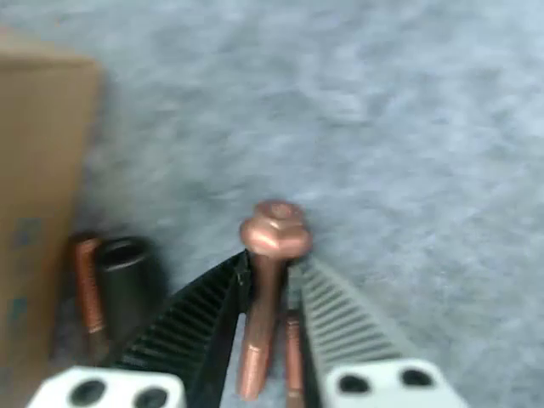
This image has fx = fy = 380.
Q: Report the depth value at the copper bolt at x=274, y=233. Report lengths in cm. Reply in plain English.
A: Close to 10.3 cm.
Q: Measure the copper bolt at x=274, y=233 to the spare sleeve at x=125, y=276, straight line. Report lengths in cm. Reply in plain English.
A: Best guess: 4.6 cm.
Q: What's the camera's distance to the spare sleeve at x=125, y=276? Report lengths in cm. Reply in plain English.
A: Looks like 11.1 cm.
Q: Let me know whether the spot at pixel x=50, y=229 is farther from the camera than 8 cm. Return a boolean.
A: True
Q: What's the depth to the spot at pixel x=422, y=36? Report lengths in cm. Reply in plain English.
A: That's 9.6 cm.
